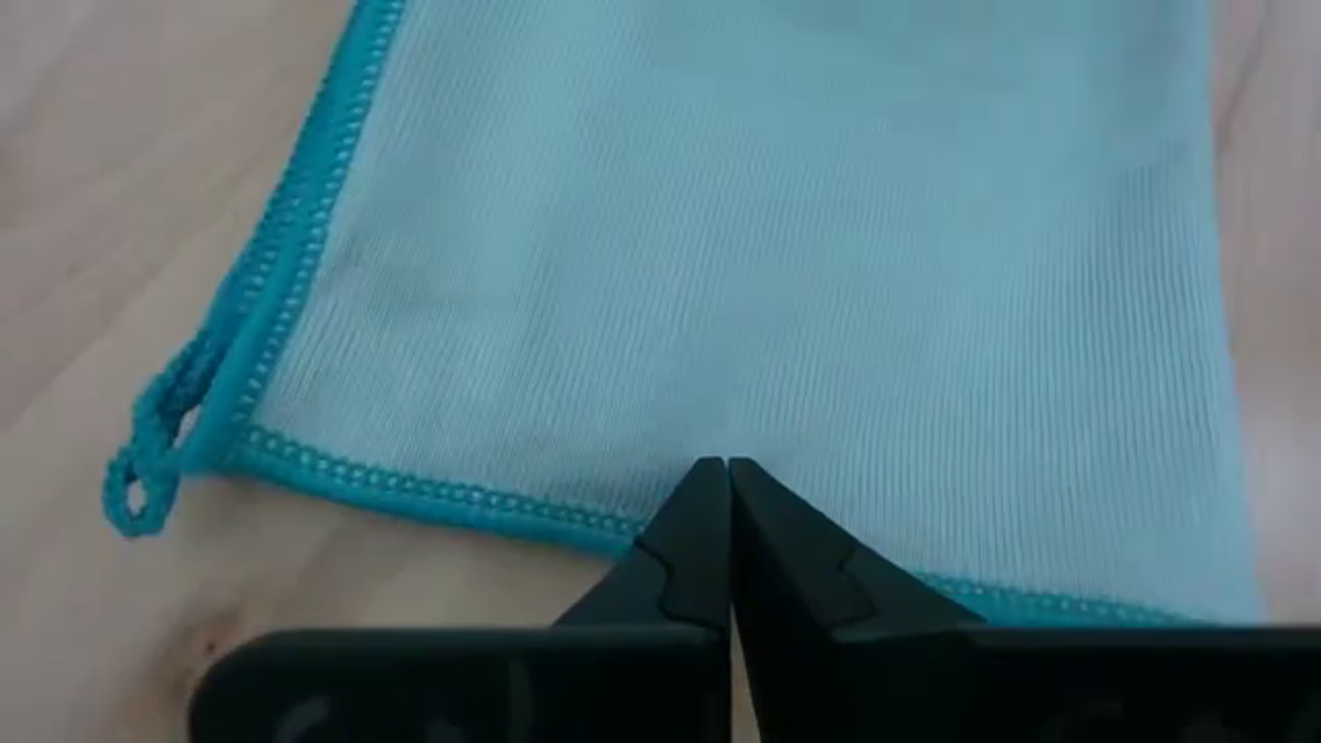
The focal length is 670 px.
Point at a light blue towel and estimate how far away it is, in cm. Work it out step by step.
Location: (799, 234)
Endpoints: (213, 311), (1220, 311)
Size in pixels = 1220 - 213 = 1007 px
True size ≈ 18.9 cm
Depth = focal length · true size / size in pixels = 670 · 18.9 / 1007 = 12.6 cm
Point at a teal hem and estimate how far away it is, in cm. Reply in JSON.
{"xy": [217, 372], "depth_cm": 9.9}
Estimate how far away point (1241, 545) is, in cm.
12.7
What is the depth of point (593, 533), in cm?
10.4
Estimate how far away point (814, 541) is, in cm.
7.5
